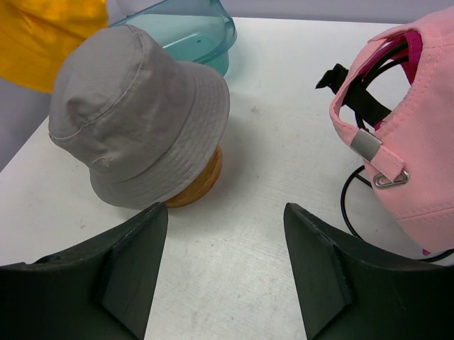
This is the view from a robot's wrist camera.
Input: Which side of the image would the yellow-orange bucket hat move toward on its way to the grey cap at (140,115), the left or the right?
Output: right
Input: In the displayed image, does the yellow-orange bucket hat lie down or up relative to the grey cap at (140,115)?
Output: up
